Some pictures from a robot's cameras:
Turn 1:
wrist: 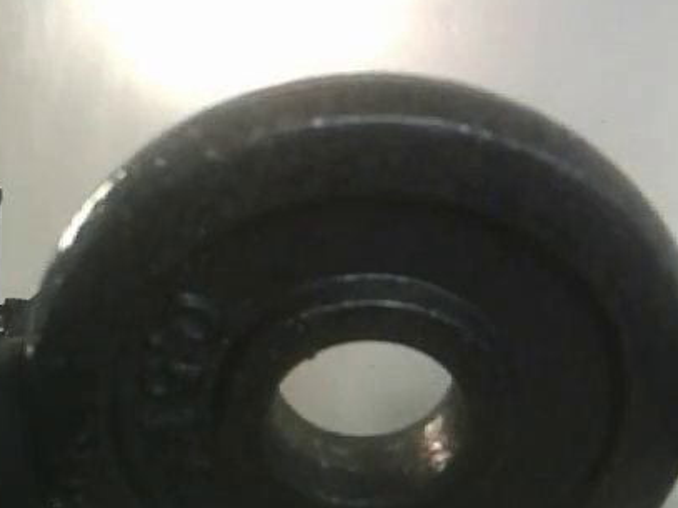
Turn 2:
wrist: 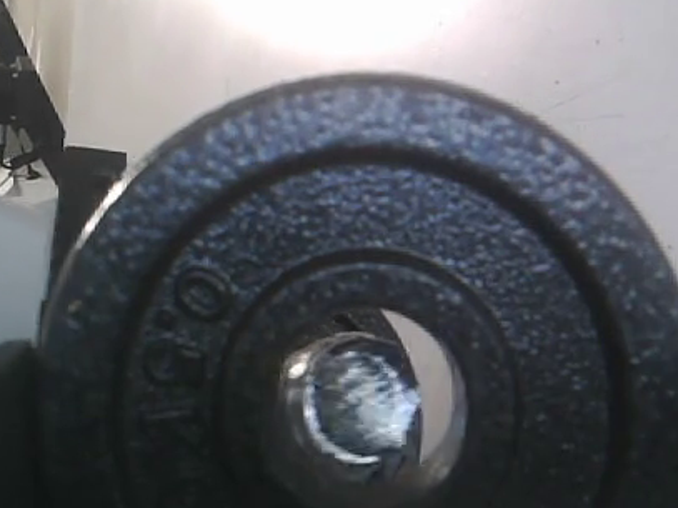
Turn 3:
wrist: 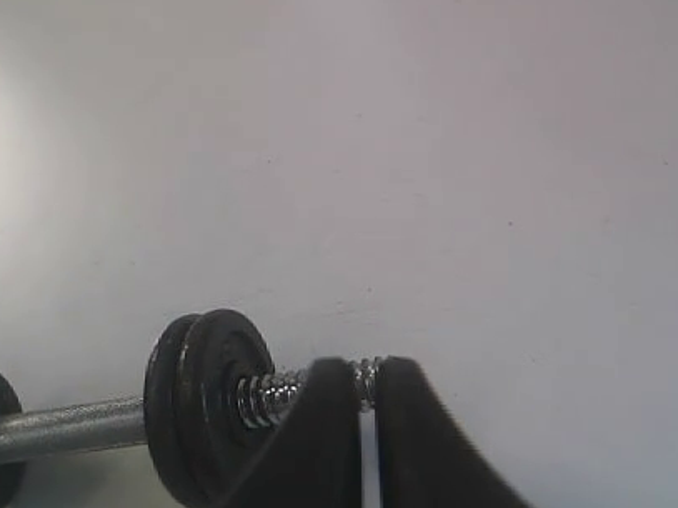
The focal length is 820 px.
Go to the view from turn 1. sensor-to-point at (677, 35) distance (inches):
7.3
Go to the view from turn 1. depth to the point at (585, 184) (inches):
3.6
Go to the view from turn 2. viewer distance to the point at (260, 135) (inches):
3.6
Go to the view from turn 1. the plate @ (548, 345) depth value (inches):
3.8
